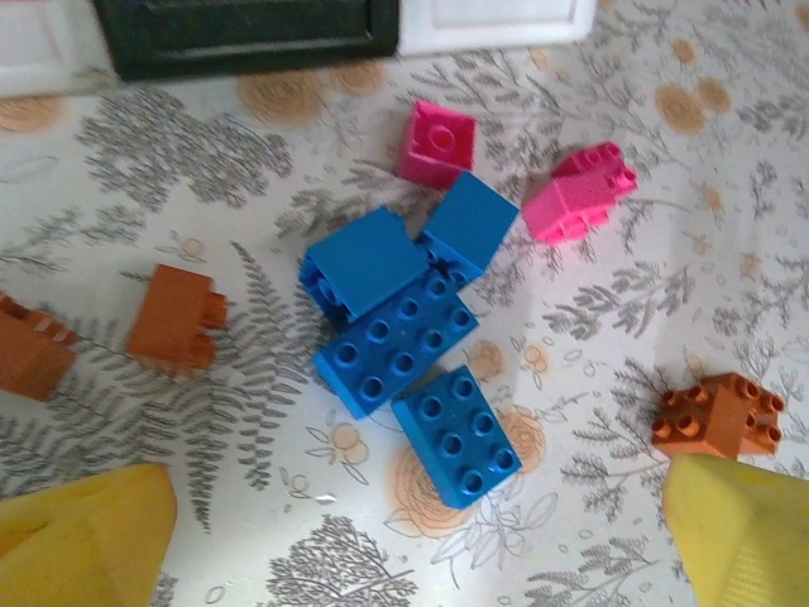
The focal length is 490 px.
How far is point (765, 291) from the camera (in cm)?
30.0
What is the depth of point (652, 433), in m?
0.245
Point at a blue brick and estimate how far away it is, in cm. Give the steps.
Location: (448, 420)
Edge pixels: (428, 385), (487, 491)
Size in pixels = √((487 - 428)² + (491 - 385)²) = 121 px
Actual size ≈ 4.6 cm
Distance from the camera = focal length × actual size / size in pixels = 490 × 4.6 / 121 = 18.6 cm
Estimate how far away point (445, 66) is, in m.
0.275
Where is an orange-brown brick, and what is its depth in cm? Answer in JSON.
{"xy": [38, 357], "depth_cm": 15.0}
